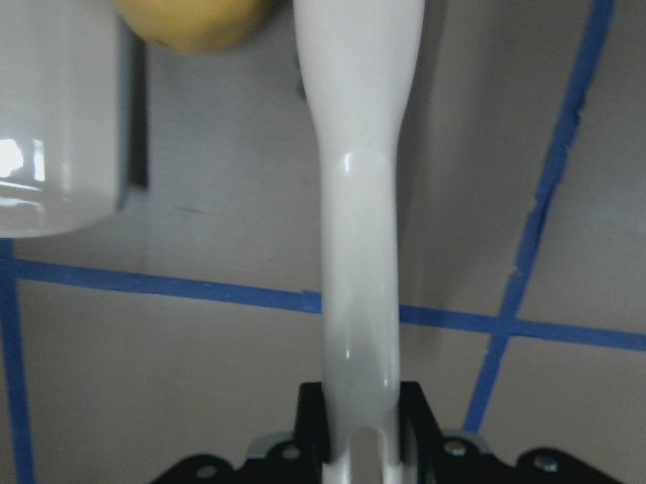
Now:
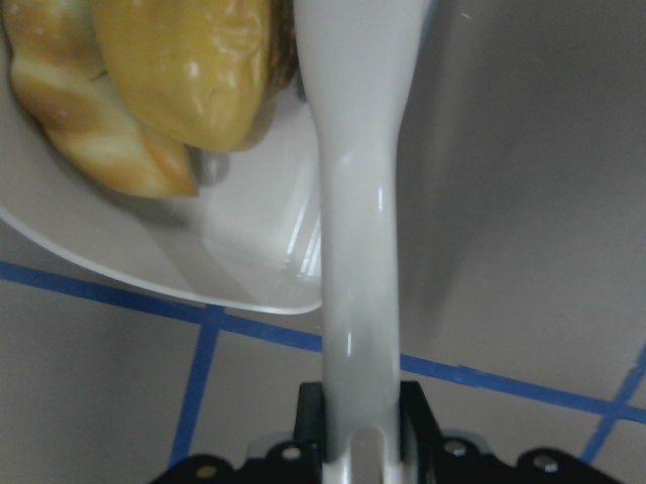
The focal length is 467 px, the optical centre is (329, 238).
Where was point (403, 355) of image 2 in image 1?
[236, 286]
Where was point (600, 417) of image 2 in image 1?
[488, 337]
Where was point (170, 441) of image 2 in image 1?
[0, 412]
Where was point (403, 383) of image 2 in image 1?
on the gripper
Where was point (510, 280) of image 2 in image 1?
hidden
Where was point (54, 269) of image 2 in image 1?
out of view
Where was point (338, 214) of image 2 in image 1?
moved
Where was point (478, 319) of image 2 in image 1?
[314, 232]
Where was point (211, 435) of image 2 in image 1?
[43, 401]
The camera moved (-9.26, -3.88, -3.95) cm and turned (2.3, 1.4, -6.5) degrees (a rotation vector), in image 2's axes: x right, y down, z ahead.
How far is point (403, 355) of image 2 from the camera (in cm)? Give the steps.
In image 1: (236, 286)
Lens distortion: small
With the camera's turn undone = (236, 286) rotated by (-2.3, -1.4, 6.5) degrees = (218, 294)
Shift in x = 218 - 403 = -185 px
Pixels from centre = 218 - 329 = -111 px
Depth = (focal length * move right - pixels from centre * move ahead) / shift = (467 * (-9.26) - (-111) * (-3.95)) / (-185) = (-4324.42 - 438.45) / (-185) = -4762.87 / (-185) = 25.7 cm
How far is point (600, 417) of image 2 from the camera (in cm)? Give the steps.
In image 1: (488, 337)
Lens distortion: small
With the camera's turn undone = (488, 337) rotated by (-2.3, -1.4, 6.5) degrees = (464, 373)
Shift in x = 464 - 600 = -136 px
Pixels from centre = 464 - 329 = 135 px
Depth = (focal length * move right - pixels from centre * move ahead) / shift = (467 * (-9.26) - 135 * (-3.95)) / (-136) = (-4324.42 - (-533.25)) / (-136) = -3791.17 / (-136) = 27.9 cm
